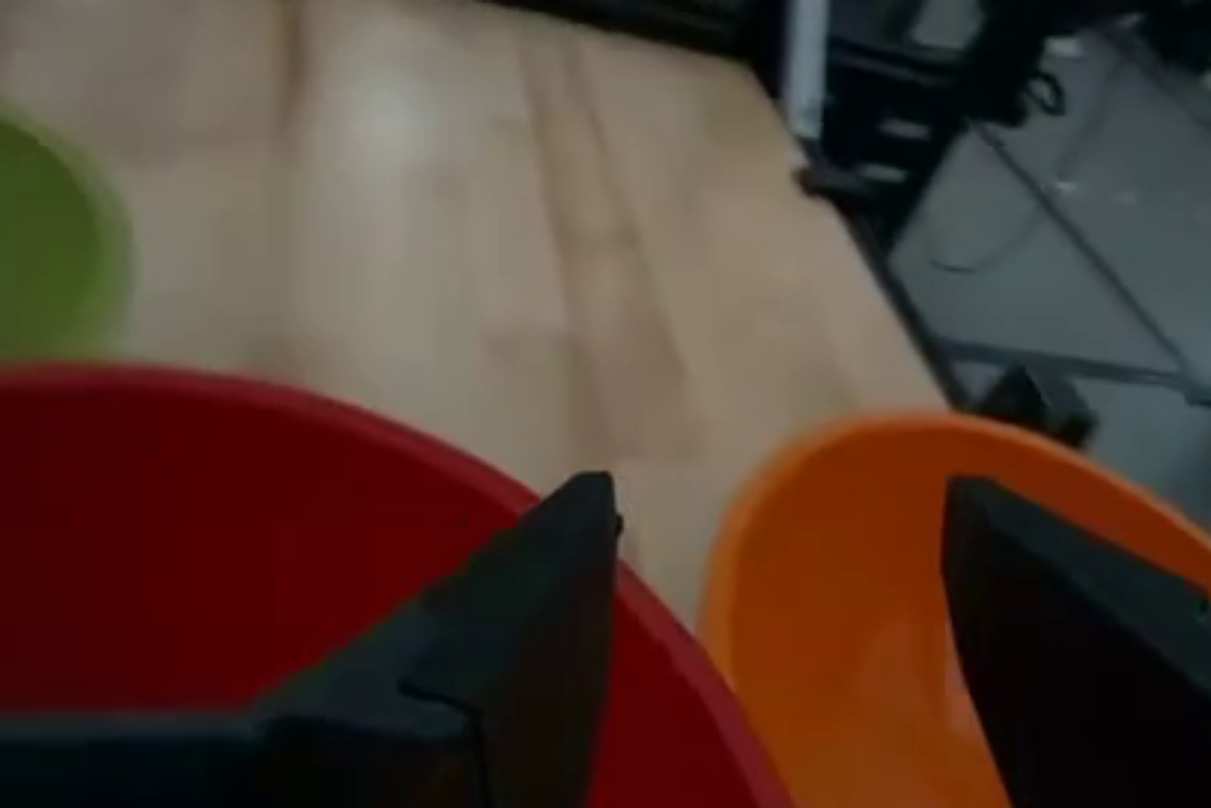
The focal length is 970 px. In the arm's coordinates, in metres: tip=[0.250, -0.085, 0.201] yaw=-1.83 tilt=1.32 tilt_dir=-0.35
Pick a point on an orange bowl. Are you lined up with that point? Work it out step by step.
Orange bowl: pixel (851, 606)
Where the gripper would land, going straight down: below the image
Error right in the image ~ 0.101 m
Error up in the image ~ 0.157 m
Image right, in the arm's axes = (cos(yaw), sin(yaw)) = (cos(-1.83), sin(-1.83)) = (-0.256, -0.967)
Image up, in the arm's axes = (-sin(yaw), cos(yaw)) = (0.967, -0.256)
Move = error right * image right + error up * image up = 0.101 * (-0.256, -0.967) + 0.157 * (0.967, -0.256) = (0.126, -0.138) m
Target = tip + move = (0.250, -0.085) + (0.126, -0.138) = (0.376, -0.223) m
Length of the move = sqrt(0.126**2 + (-0.138)**2) = 0.187 m
Lined up (within 0.02 m)? 0.187 >= 0.02, so no
